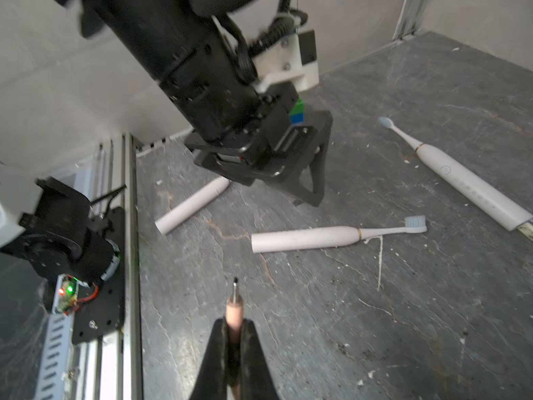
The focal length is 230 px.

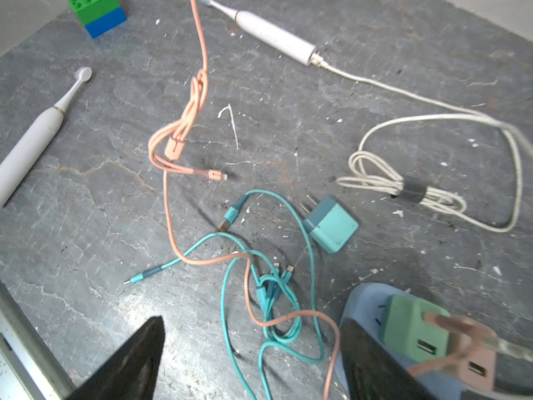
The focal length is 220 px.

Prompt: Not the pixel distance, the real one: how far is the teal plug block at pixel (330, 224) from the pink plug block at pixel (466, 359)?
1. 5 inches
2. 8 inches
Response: 1.

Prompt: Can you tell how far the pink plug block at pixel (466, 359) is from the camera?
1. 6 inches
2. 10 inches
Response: 1.

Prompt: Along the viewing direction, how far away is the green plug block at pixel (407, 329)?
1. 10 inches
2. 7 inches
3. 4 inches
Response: 2.

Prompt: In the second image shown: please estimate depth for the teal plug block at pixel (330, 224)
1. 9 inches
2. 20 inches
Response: 1.

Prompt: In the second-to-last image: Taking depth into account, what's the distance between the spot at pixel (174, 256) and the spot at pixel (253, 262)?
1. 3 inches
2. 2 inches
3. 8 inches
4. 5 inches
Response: 4.

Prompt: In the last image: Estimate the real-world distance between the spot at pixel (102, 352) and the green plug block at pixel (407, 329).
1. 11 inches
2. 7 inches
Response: 1.

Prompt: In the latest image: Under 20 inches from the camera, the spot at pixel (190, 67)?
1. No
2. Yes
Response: 2.

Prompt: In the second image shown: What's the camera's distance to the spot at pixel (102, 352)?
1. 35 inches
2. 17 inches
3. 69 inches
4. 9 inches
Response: 4.

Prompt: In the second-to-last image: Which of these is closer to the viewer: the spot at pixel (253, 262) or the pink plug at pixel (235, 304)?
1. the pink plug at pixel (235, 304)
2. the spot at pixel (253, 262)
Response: 1.

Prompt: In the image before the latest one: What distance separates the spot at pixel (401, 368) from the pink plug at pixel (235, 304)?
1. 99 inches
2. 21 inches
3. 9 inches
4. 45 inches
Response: 3.

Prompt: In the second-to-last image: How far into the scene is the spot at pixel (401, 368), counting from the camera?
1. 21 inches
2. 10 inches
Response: 2.

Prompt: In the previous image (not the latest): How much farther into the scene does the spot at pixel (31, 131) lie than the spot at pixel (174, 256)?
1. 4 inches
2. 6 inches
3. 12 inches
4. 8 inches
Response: 1.

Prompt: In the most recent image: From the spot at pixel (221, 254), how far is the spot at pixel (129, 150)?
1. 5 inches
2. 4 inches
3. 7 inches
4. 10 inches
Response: 3.

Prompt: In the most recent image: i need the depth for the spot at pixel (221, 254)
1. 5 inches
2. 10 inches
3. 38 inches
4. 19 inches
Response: 2.

